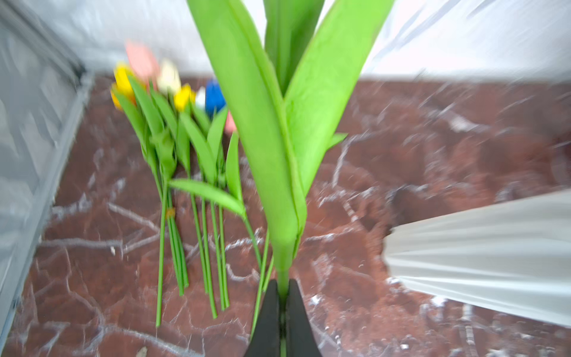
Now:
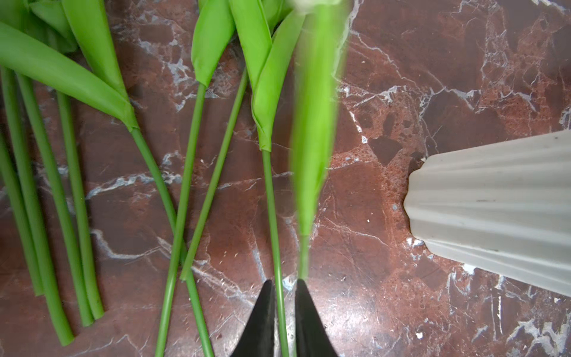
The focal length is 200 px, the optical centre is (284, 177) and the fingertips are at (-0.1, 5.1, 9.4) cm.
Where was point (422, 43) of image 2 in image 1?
[385, 163]
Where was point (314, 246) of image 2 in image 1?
[329, 279]
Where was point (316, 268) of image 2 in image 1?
[331, 292]
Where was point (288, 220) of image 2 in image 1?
[314, 263]
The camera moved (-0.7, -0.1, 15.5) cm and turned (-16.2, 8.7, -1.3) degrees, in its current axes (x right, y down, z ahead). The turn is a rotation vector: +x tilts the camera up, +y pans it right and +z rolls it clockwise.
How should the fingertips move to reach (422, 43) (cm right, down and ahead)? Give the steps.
Same point in image 1: (385, 163)
Lens distortion: small
Without the rotation = (385, 163) rotated by (16.2, -8.7, 1.3) degrees = (355, 108)
Disparity in x = 355 - 422 = -67 px
Pixels from centre = 355 - 284 = 71 px
Depth = (focal length * move right - pixels from centre * move ahead) / disparity = (200 * (-0.7) - 71 * 15.5) / (-67) = (-140 - 1100.5) / (-67) = -1240.5 / (-67) = 18.5 cm
Right of the camera: about 12.8 cm
Down from the camera: about -11.6 cm
From the fingertips = (right, down, depth) - fingertips = (12.8, -11.6, 18.5) - (-0.1, 5.1, 9.4) = (12.9, -16.7, 9.1) cm
Between the fingers? no
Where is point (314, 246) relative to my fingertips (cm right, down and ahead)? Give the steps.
Same point in image 1: (329, 279)
Lens distortion: small, but non-square pixels can throw off triangulation
Depth: about 15.1 cm
Right of the camera: about 2.3 cm
Down from the camera: about 4.8 cm
From the fingertips = (right, down, depth) - fingertips = (2.3, 4.8, 15.1) - (-0.1, 5.1, 9.4) = (2.4, -0.3, 5.7) cm
Between the fingers? no
